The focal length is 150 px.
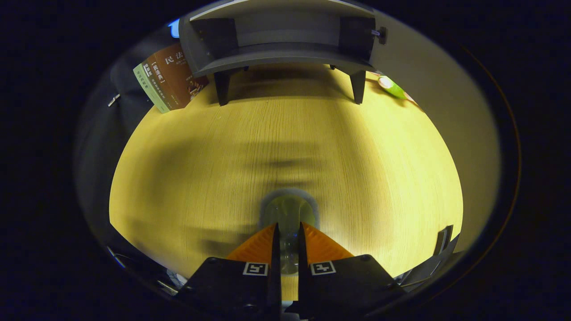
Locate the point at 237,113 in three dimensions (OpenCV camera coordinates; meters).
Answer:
(-0.109, -0.126, 0.275)

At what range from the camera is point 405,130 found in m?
0.25

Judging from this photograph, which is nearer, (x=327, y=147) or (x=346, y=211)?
(x=346, y=211)

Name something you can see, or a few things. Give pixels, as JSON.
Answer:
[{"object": "clear cup", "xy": [289, 211]}]

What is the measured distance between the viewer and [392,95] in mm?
321

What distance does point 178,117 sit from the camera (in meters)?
0.29

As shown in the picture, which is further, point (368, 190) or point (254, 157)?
point (254, 157)

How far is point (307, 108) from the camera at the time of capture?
0.896 ft

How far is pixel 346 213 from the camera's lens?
17.8 centimetres

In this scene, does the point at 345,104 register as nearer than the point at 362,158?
No

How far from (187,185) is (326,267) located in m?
0.24

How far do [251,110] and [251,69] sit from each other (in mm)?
291

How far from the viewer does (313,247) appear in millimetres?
98

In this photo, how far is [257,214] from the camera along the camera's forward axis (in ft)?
0.60

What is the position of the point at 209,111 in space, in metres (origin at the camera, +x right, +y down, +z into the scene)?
(-0.190, -0.151, 0.289)

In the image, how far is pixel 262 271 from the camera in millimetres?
63

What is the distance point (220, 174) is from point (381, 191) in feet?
0.82

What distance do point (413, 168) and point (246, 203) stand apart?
0.30 meters
